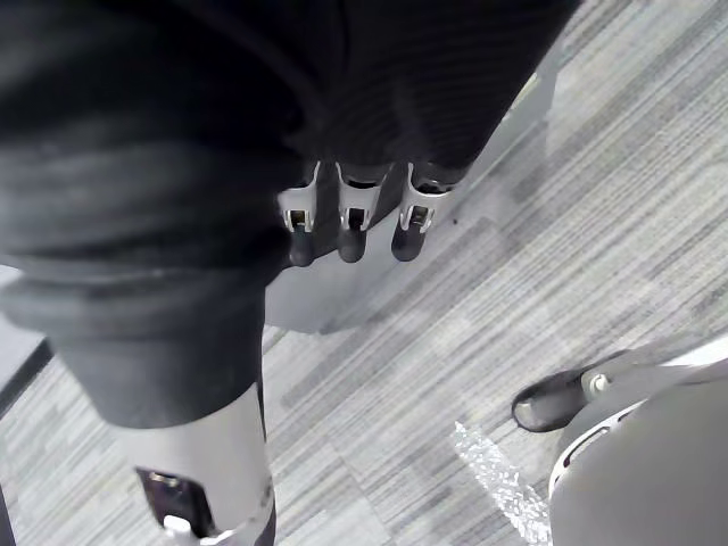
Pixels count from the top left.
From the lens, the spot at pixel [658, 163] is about 50cm away.
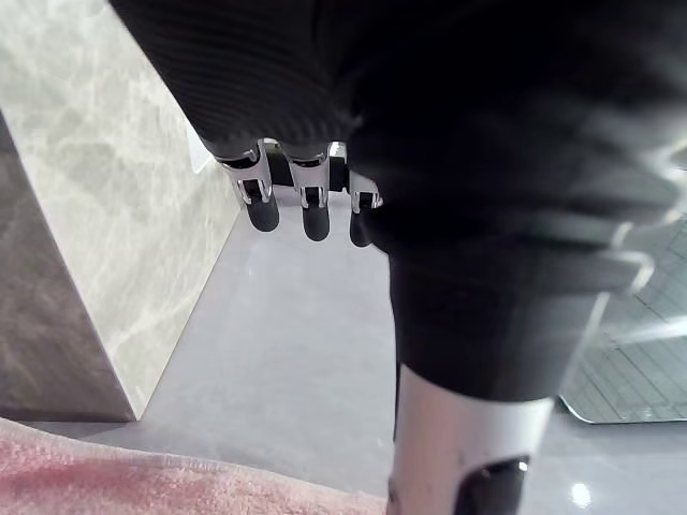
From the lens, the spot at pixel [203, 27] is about 6cm away.
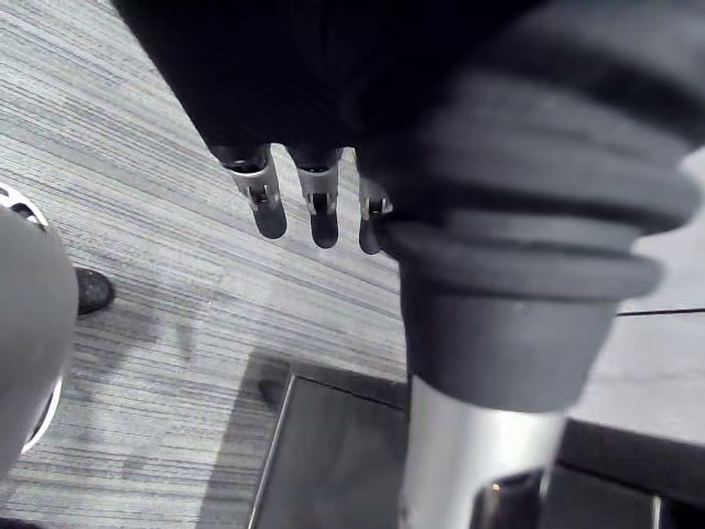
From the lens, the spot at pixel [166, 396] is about 51cm away.
